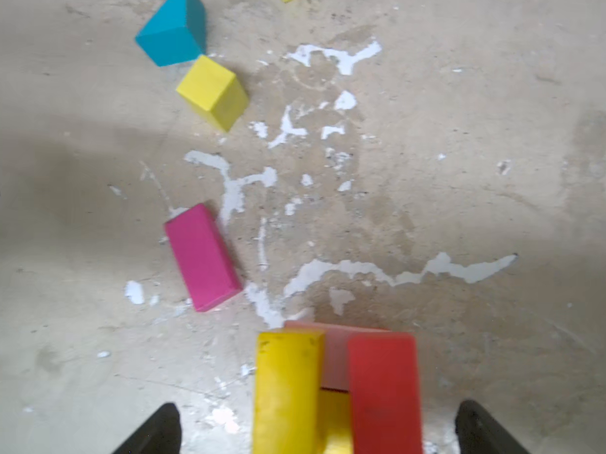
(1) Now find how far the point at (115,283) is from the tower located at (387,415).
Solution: It comes to 198mm.
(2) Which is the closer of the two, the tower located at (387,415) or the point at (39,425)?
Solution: The tower located at (387,415), by the look of it.
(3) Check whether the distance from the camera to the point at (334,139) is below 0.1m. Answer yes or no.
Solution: No.
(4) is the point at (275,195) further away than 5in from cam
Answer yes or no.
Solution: Yes.
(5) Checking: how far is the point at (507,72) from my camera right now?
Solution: That's 218mm.
